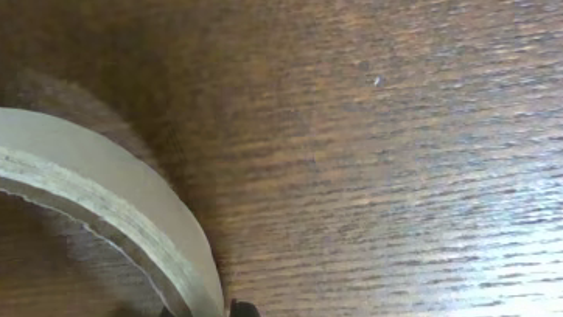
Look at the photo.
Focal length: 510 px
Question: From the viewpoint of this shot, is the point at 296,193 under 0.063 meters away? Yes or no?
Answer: No.

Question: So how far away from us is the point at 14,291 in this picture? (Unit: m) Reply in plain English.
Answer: Measured from the camera, the point at 14,291 is 0.109 meters away.

